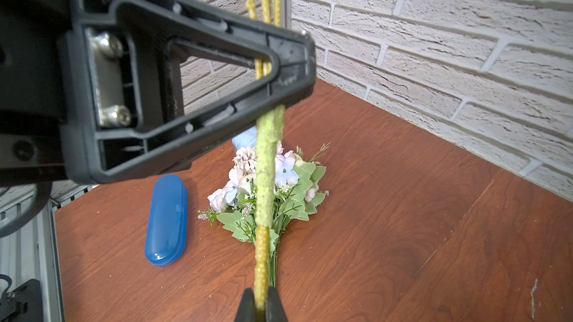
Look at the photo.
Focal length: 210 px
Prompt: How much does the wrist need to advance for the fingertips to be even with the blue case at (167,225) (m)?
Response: 0.221 m.

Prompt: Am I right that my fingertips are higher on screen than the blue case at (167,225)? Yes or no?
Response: No.

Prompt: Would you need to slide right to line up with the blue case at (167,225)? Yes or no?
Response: No.

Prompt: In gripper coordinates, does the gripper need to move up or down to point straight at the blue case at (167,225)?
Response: Down.

